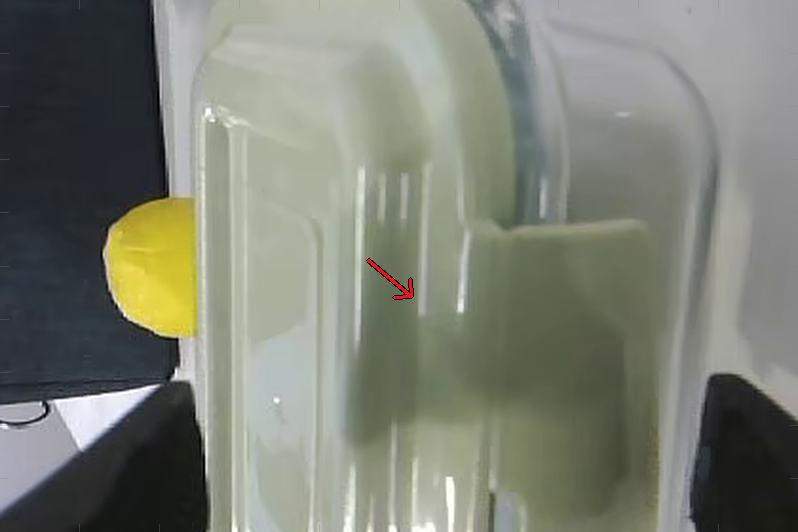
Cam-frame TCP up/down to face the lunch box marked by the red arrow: Up.
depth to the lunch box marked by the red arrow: 11.6 centimeters.
